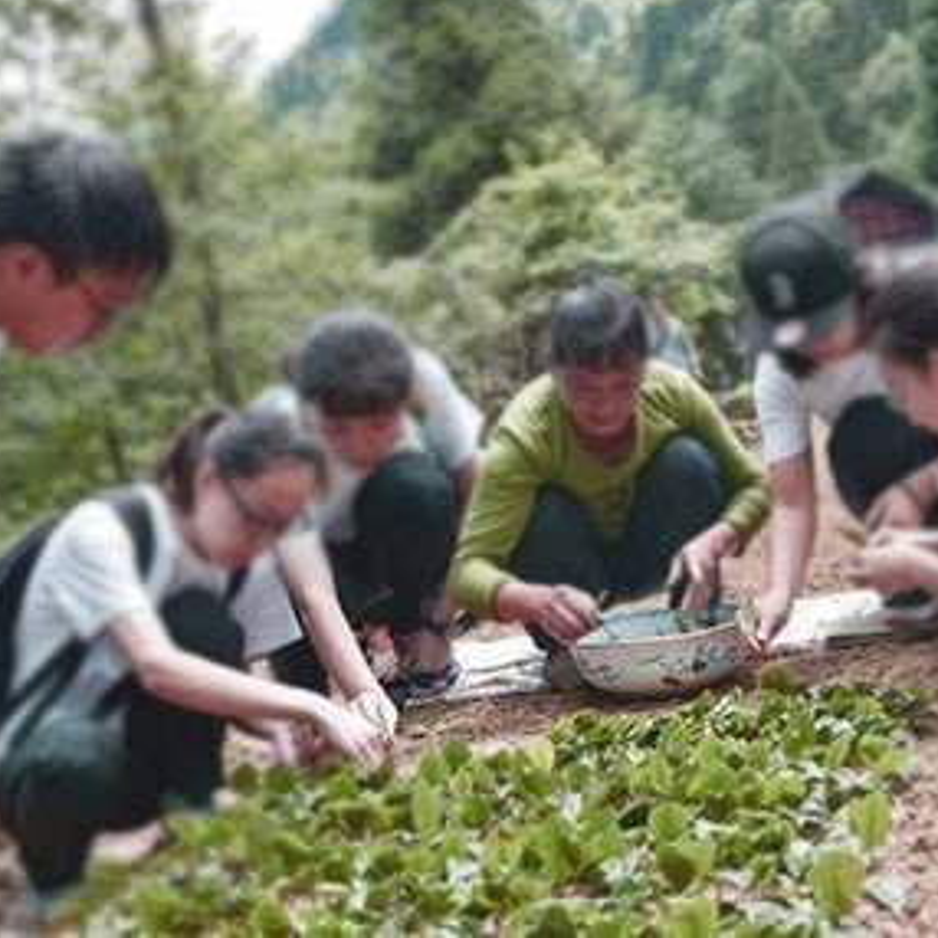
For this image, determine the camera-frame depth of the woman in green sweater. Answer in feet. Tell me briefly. About 15.7 ft.
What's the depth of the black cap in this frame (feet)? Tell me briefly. It's roughly 13.0 ft from the lens.
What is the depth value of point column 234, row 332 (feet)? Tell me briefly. Looks like 12.3 ft.
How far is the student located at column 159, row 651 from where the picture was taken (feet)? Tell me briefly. Roughly 11.7 ft from the viewpoint.
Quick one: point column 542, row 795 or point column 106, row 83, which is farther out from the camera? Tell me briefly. Looks like point column 542, row 795.
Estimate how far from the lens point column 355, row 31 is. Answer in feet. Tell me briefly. Point column 355, row 31 sits about 14.2 ft away.
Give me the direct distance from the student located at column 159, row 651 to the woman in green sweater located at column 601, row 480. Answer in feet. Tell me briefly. Close to 4.5 ft.
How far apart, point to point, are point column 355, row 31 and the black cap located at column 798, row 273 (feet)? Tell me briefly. About 2.9 ft, straight-line.
